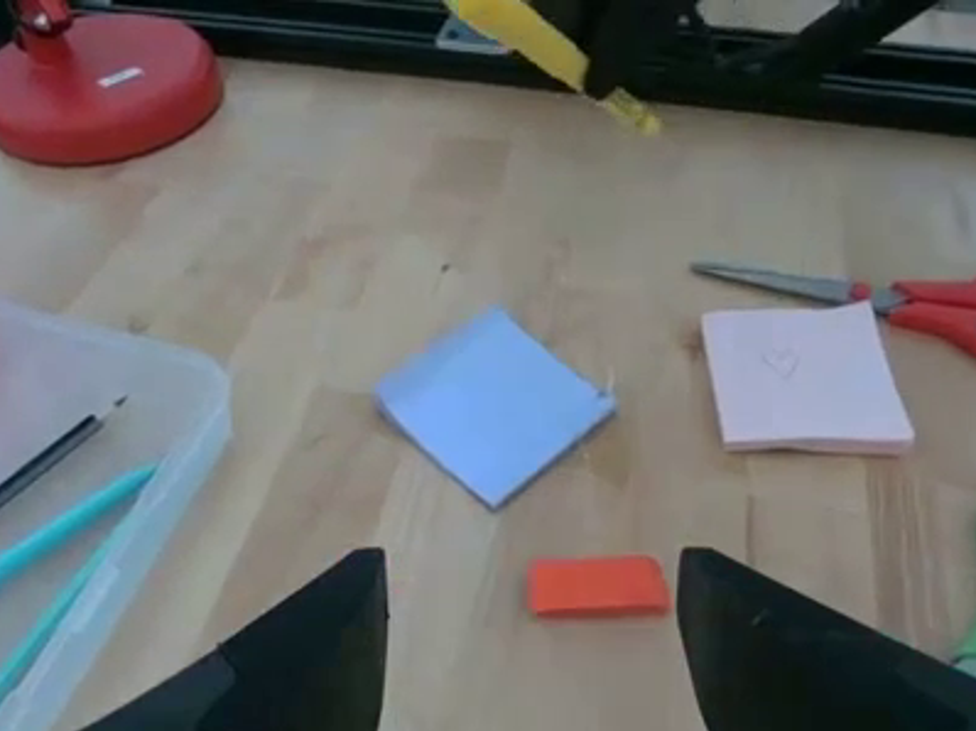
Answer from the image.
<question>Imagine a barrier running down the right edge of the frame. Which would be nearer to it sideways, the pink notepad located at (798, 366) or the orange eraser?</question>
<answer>the pink notepad</answer>
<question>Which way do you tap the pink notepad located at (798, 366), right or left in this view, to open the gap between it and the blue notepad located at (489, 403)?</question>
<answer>right</answer>
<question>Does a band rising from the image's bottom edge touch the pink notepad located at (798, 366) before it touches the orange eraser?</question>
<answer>no</answer>
